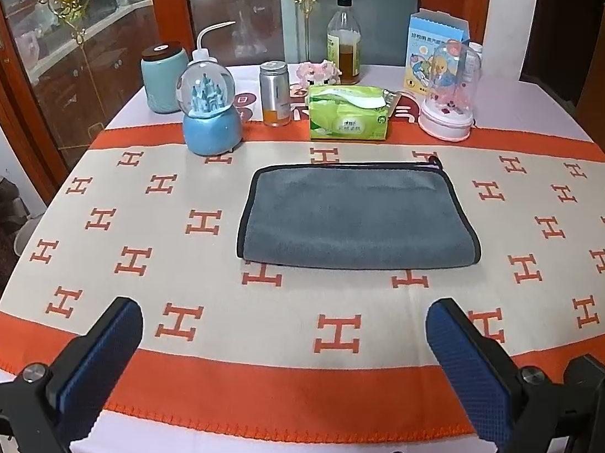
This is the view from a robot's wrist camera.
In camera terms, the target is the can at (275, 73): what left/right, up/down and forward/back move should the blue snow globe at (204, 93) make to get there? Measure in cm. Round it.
right: 11cm; up: 5cm; forward: 5cm
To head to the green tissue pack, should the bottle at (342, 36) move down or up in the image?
down
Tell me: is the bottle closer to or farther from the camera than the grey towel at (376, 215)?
farther
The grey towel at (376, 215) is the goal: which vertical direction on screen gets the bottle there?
down
